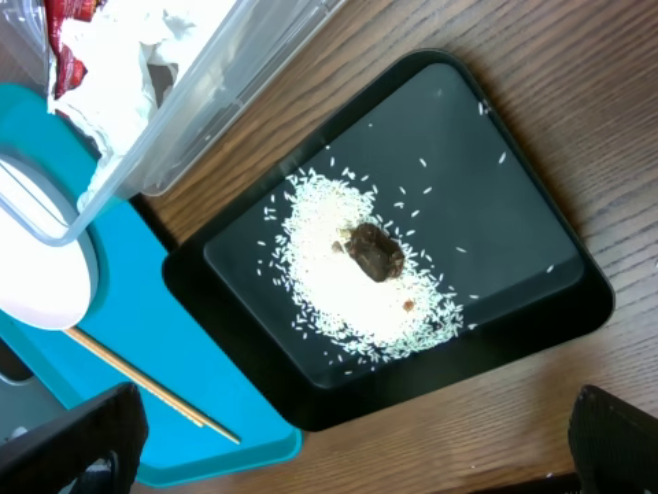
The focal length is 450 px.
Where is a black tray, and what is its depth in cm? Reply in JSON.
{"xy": [418, 117], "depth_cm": 26.9}
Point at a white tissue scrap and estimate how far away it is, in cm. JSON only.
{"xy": [141, 33], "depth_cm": 26.0}
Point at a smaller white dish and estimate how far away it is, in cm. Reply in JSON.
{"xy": [34, 276], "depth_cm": 44.4}
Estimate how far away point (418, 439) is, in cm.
39.3
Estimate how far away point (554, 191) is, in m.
0.27
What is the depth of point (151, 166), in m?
0.31
